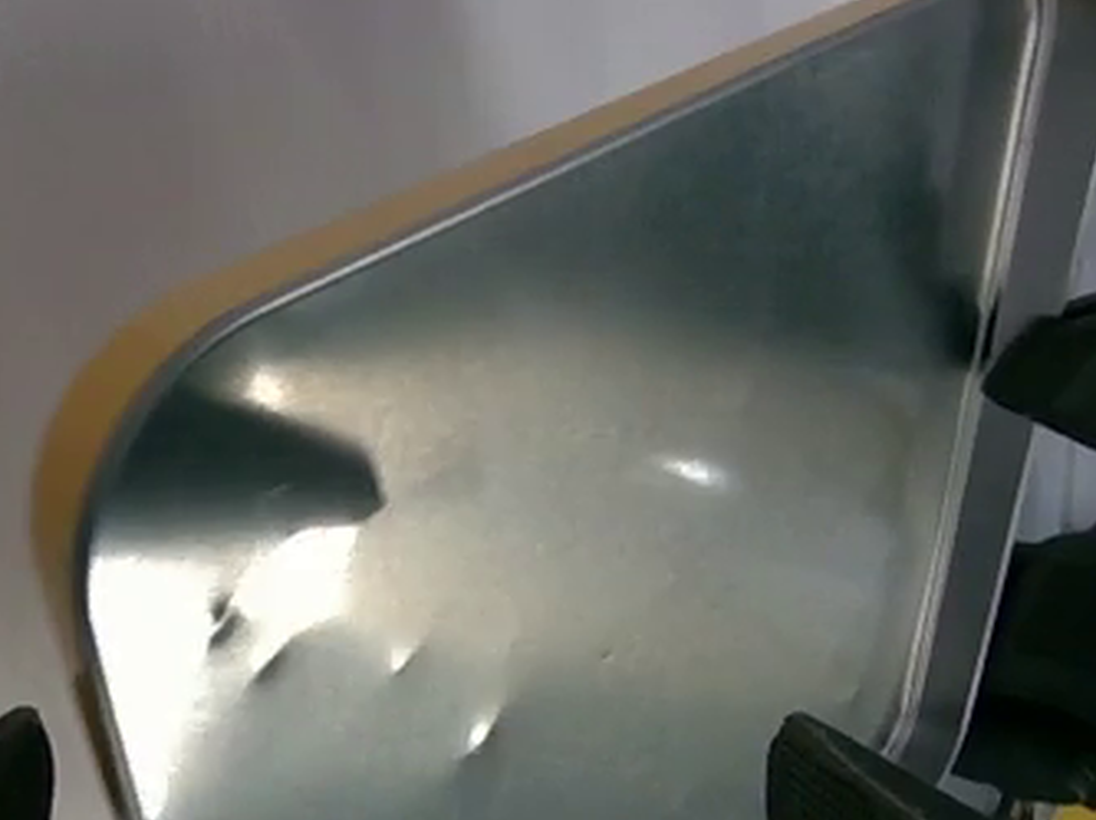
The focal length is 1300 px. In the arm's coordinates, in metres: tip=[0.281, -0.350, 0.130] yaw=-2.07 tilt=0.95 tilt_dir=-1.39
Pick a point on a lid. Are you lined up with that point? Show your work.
Lid: at (465, 521)
Going straight down, the gripper lands at: (304, 693)
Gap right in the image: about 0.025 m
Gap up in the image: about 0.018 m
Image right, in the arm's axes = (cos(yaw), sin(yaw)) = (cos(-2.07), sin(-2.07)) = (-0.479, -0.878)
Image up, in the arm's axes = (-sin(yaw), cos(yaw)) = (0.878, -0.479)
Move = gap right * image right + gap up * image up = 0.025 * (-0.479, -0.878) + 0.018 * (0.878, -0.479) = (0.004, -0.031) m
New position = tip + move = (0.281, -0.350) + (0.004, -0.031) = (0.285, -0.381) m
Length of the move = sqrt(0.004^2 + (-0.031)^2) = 0.031 m
Lined up (within 0.02 m)? 0.031 >= 0.02, so no
